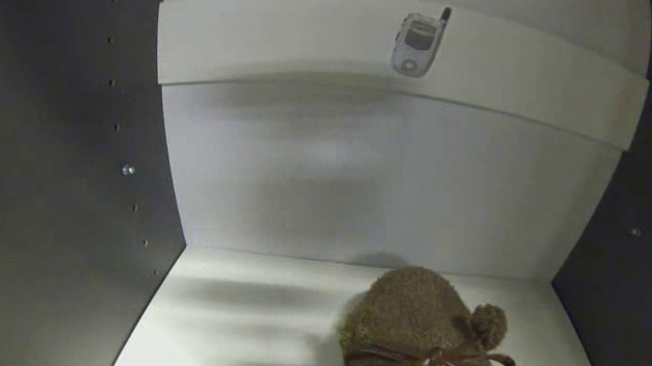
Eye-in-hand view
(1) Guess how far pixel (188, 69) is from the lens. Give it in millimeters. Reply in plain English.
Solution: From the look of it, pixel (188, 69) is 200 mm from the camera.
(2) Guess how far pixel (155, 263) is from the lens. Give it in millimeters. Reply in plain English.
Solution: From the look of it, pixel (155, 263) is 227 mm from the camera.
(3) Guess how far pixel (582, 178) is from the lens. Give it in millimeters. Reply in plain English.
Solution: From the look of it, pixel (582, 178) is 198 mm from the camera.
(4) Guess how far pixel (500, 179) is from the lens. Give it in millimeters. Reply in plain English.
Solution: From the look of it, pixel (500, 179) is 212 mm from the camera.
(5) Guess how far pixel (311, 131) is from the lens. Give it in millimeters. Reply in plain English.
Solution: From the look of it, pixel (311, 131) is 214 mm from the camera.
